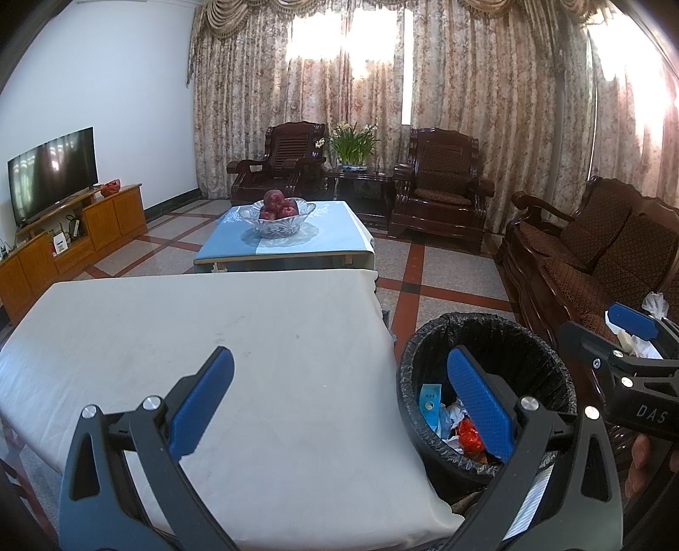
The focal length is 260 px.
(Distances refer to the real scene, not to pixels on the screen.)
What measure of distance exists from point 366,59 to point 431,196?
5.762ft

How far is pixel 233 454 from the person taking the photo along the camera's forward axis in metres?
0.267

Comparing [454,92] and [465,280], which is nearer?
[465,280]

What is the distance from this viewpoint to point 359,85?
2.257 metres

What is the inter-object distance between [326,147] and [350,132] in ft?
2.372

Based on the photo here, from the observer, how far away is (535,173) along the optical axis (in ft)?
6.817

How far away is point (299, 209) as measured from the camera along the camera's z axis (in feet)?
3.094

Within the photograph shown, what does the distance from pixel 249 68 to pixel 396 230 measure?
2.880 meters

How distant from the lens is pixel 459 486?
0.232 metres

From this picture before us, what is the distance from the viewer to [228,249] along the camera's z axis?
2.585ft

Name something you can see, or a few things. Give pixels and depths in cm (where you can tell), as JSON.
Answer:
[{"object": "TV cabinet", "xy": [64, 242]}, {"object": "blue-clothed low table", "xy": [289, 246], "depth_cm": 80.4}]

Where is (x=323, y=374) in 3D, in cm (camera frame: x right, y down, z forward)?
(-2.9, 15.6, 39.9)

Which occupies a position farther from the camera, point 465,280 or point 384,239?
point 384,239

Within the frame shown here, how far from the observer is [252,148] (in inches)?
118.13

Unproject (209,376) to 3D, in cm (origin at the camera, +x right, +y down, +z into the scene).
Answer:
(-4.9, 3.6, 8.2)

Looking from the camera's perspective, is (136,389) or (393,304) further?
(393,304)

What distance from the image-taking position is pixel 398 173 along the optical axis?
6.434 feet

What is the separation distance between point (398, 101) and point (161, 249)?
279.0 cm
